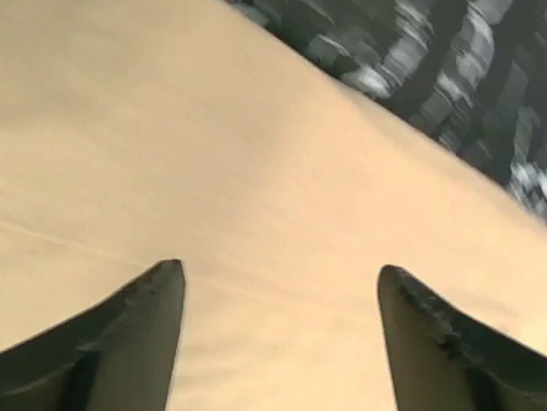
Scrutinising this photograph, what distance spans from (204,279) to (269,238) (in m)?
0.039

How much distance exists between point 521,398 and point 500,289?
39.0 cm

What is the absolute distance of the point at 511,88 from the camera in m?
0.355

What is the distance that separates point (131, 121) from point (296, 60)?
0.272 ft

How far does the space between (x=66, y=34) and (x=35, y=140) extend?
0.136ft

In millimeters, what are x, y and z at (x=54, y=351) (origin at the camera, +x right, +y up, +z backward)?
(-32, -22, -85)

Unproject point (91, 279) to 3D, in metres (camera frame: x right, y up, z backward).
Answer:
(-0.078, -0.032, -0.249)

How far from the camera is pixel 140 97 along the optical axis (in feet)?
0.768

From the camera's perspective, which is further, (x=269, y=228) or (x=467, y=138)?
(x=467, y=138)

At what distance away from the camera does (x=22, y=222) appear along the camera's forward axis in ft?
0.741

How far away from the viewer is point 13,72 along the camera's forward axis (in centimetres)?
20.7

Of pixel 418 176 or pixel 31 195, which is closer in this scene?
pixel 31 195

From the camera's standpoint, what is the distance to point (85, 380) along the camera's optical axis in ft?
0.253

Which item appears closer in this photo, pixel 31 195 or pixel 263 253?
pixel 31 195

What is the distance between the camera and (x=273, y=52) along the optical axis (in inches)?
10.20

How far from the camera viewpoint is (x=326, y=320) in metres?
0.335

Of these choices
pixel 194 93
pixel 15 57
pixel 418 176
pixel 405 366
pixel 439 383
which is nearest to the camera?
pixel 439 383

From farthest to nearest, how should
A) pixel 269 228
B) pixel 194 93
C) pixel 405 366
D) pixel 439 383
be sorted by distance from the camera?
pixel 269 228, pixel 194 93, pixel 405 366, pixel 439 383

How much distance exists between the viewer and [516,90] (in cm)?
35.9

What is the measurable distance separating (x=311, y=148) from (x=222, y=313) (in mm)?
95

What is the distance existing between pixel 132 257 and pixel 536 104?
0.917 ft

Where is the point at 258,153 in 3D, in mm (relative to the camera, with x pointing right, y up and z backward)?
(-7, 25, -273)

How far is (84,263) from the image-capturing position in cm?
24.5
